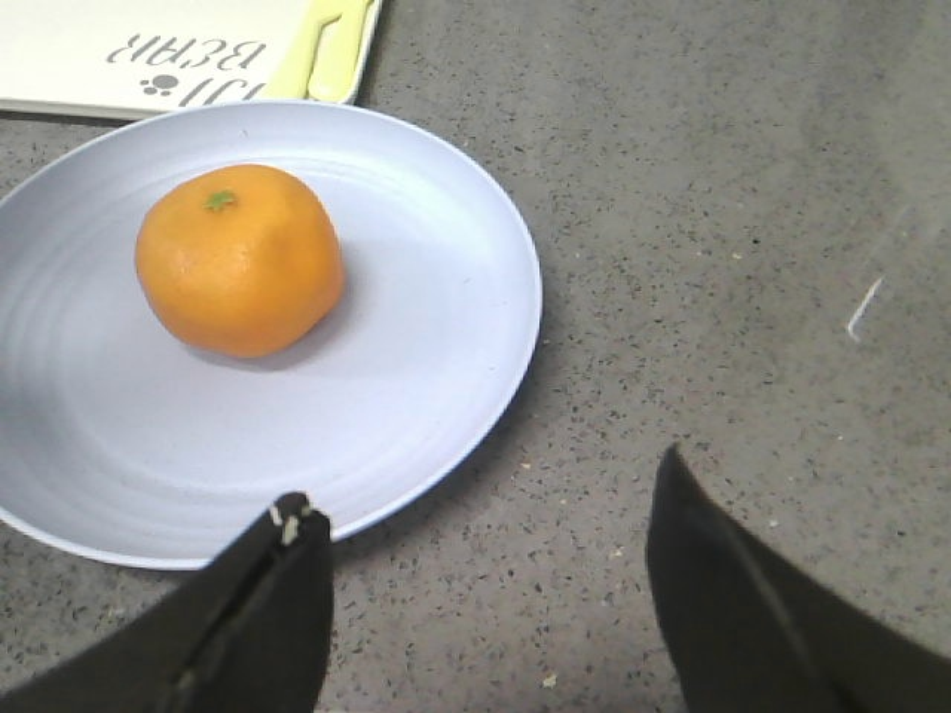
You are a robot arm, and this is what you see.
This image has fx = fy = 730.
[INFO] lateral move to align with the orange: 8 centimetres left
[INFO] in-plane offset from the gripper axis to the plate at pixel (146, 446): 12 centimetres left, 6 centimetres down
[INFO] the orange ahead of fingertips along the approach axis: 15 centimetres
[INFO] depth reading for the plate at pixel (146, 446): 27 centimetres
